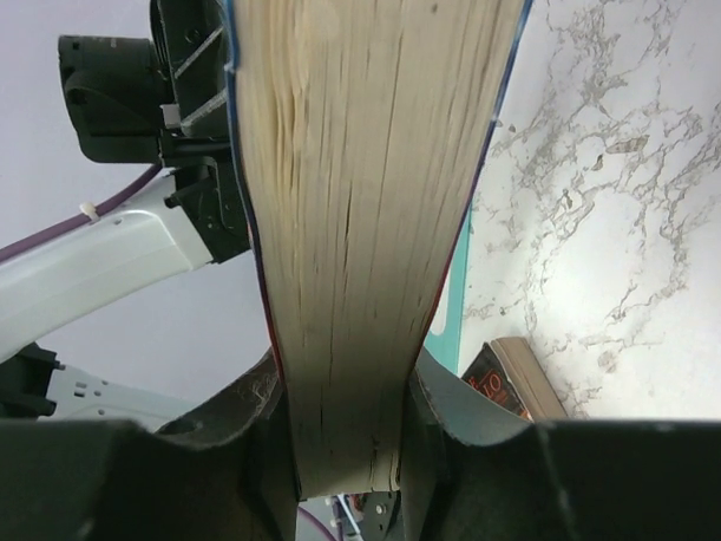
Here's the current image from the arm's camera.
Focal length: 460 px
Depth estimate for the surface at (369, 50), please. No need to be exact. ~3 in.
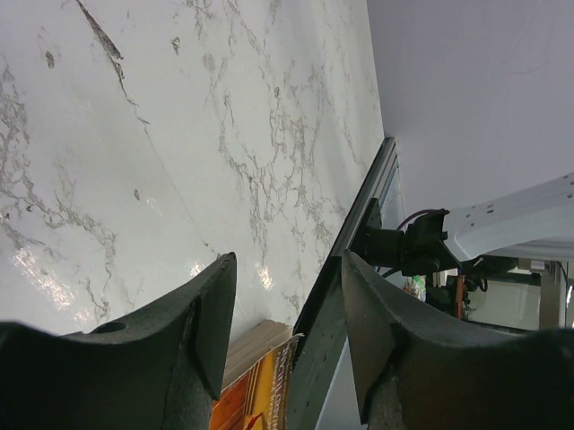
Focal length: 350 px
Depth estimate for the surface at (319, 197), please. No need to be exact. ~17 in.
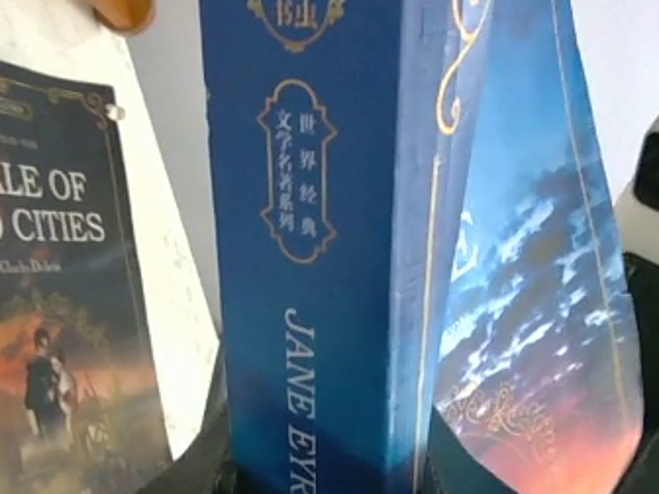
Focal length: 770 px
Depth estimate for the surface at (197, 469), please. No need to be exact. ~4 in.
